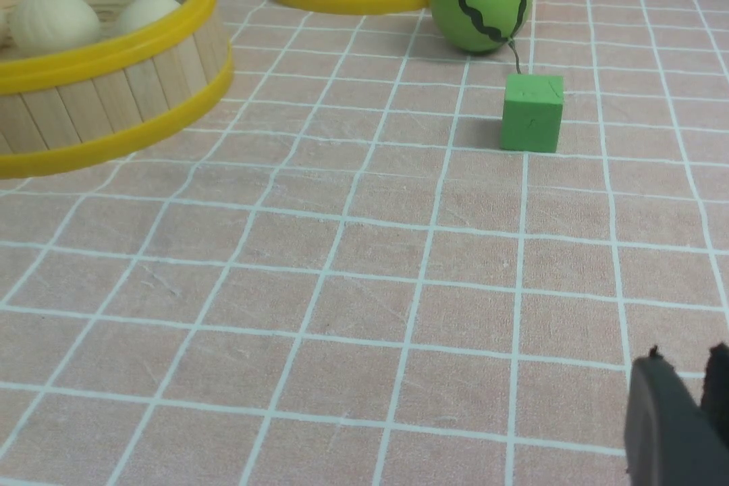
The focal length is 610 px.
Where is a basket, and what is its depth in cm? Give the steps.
Location: (101, 100)
Endpoints: (100, 42), (124, 155)
Size in pixels = sqrt((124 - 100)^2 + (155 - 42)^2) = 116 px
Actual size ≈ 6.8 cm
Distance from the camera = focal length * actual size / size in pixels = 610 * 6.8 / 116 = 35.8 cm
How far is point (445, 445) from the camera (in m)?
0.238
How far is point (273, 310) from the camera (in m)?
0.290
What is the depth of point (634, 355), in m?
0.268
